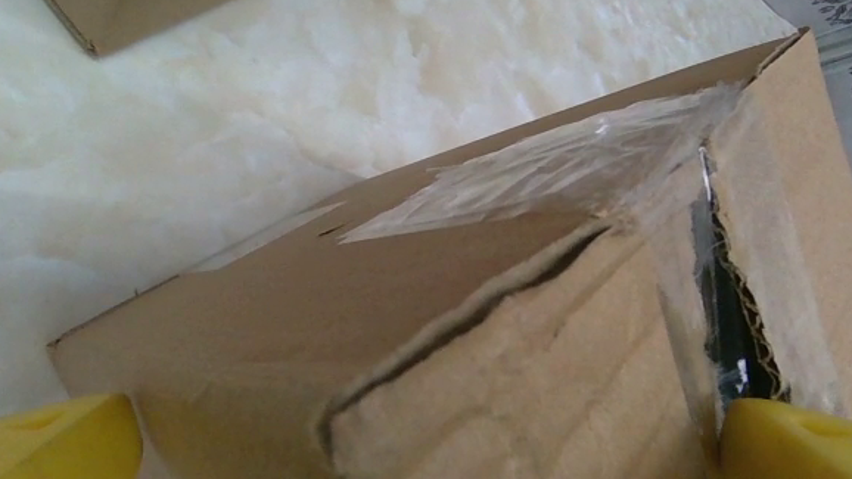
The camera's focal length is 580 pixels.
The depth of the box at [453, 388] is 2 inches.
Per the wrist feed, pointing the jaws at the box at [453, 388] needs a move up.
